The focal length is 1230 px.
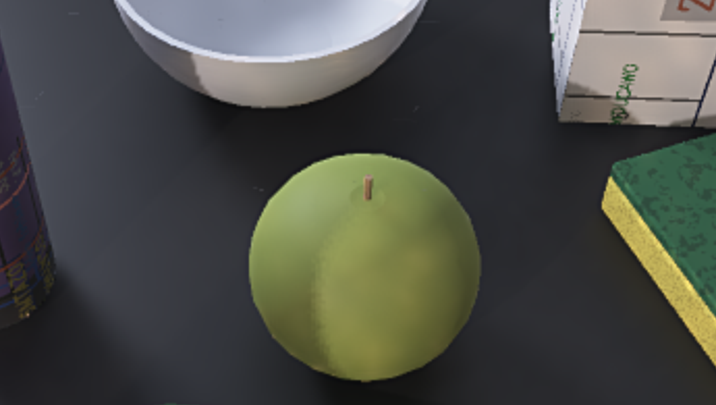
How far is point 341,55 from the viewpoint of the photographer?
47.6cm

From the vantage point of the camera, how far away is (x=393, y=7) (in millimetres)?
544

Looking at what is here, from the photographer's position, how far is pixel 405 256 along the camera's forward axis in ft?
1.300

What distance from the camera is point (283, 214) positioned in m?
0.410

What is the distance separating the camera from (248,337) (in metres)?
0.454

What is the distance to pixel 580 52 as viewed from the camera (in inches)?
19.74

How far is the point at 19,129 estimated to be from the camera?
40.3 centimetres
